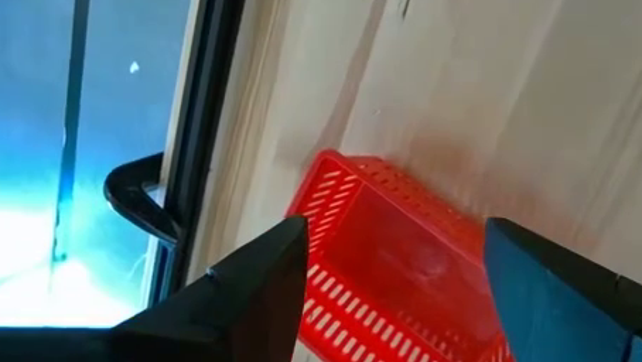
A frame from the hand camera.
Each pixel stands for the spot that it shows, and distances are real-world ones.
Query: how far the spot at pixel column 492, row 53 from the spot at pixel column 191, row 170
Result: Around 0.22m, point to point.
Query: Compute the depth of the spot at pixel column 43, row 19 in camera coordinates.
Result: 1.62m, roughly.
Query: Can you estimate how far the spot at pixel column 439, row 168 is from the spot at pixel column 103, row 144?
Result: Just about 1.61m.
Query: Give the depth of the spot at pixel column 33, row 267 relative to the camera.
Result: Close to 2.03m.
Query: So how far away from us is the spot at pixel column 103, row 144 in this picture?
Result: 1.65m or so.
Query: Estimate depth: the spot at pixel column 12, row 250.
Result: Estimated at 2.08m.
